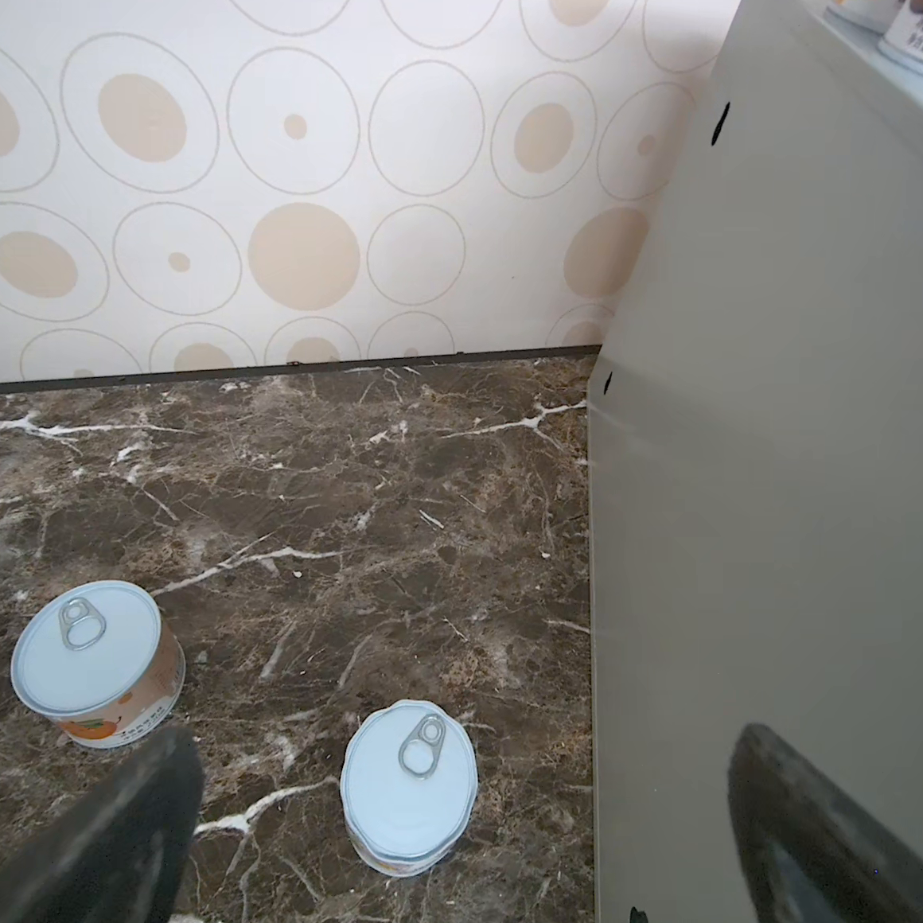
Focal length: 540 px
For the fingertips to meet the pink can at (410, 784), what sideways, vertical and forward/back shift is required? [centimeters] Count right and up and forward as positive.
(-2.5, -19.2, 12.3)

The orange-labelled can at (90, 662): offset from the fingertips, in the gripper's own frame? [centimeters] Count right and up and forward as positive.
(-20.9, -14.8, 16.4)

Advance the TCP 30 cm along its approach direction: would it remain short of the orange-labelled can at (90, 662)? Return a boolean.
False

